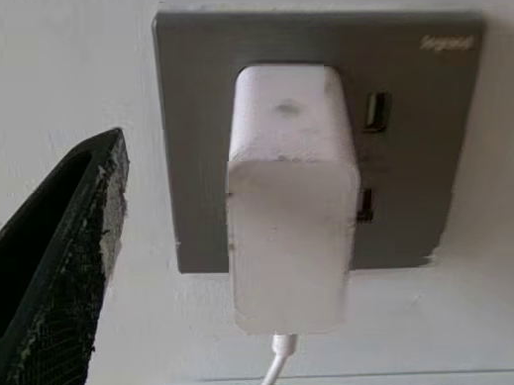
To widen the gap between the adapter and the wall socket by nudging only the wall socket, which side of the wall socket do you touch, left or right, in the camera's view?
left
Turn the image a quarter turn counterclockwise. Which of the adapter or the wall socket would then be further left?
the wall socket
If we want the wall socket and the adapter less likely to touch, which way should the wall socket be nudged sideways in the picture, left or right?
right
